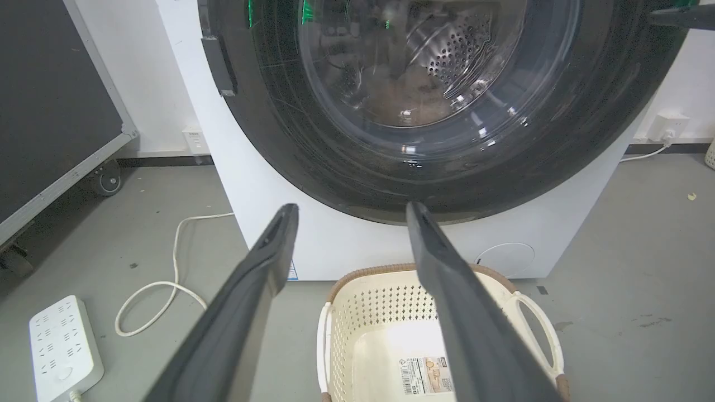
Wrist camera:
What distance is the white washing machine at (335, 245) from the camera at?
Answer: The white washing machine at (335, 245) sits 52 cm from the camera.
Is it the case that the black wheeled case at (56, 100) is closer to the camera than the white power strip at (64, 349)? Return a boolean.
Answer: False
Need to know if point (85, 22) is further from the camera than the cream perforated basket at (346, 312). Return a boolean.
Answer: True
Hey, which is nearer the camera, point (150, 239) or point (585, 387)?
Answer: Comparing how far point (150, 239) and point (585, 387) are from the camera, the nearer is point (585, 387).
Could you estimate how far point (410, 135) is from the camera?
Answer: Point (410, 135) sits 41 cm from the camera.
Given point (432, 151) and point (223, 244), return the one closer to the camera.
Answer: The nearer to the camera, of point (432, 151) and point (223, 244), is point (432, 151).
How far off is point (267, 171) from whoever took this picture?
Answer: The distance from the camera to point (267, 171) is 42 cm.
